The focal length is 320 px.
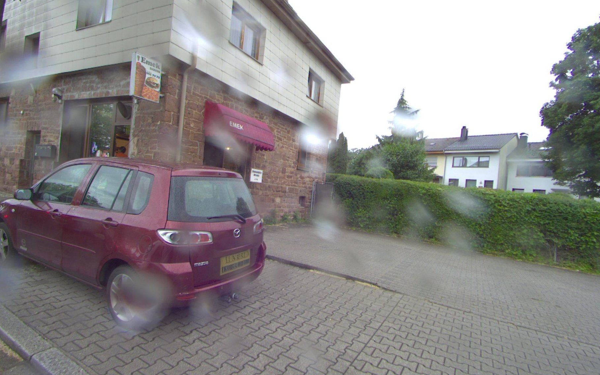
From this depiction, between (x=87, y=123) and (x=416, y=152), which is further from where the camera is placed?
(x=416, y=152)

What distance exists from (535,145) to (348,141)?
23609 millimetres

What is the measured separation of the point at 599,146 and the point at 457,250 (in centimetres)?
1807

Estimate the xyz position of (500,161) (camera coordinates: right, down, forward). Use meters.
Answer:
(22.61, -2.84, 36.84)

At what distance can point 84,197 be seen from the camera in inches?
131

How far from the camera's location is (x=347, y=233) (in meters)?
11.4

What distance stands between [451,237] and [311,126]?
262 inches

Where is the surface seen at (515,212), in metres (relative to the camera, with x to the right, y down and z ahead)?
(7.00, 0.78, 10.61)

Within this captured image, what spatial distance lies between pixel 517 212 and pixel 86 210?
1181 centimetres

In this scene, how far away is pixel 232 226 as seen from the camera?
3245 millimetres

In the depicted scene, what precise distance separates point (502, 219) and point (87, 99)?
13.1m

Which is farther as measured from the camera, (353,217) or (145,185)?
(353,217)

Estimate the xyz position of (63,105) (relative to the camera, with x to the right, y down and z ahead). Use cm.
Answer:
(-698, -232, 957)

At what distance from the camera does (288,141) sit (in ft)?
40.7

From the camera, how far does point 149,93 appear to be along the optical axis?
718cm

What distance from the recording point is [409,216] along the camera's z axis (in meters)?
12.1

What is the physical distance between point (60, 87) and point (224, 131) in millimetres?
5681

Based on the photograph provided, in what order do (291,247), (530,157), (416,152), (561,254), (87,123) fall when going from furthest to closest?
1. (530,157)
2. (416,152)
3. (561,254)
4. (87,123)
5. (291,247)

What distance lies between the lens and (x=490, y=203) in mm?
10952

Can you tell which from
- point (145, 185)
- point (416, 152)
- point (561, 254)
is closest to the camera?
point (145, 185)

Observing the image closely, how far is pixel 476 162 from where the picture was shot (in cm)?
3882

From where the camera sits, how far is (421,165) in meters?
19.2

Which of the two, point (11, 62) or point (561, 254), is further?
point (11, 62)
